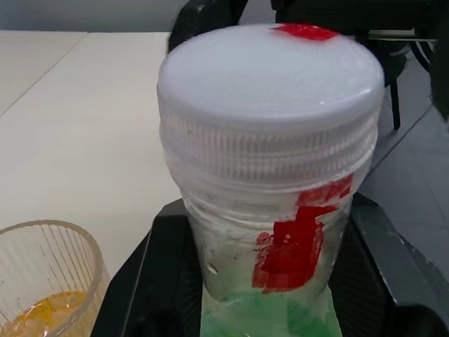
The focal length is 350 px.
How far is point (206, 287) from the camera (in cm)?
7.7
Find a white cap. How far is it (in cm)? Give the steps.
Pixel: (227, 78)
Edges: (159, 105), (380, 105)
Size in pixels = 380 - 159 = 221 px
Physical size ≈ 3.6 cm
Distance from the camera = focal length · physical size / size in pixels = 350 · 3.6 / 221 = 5.7 cm
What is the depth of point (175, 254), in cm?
6.4
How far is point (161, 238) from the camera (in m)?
0.07
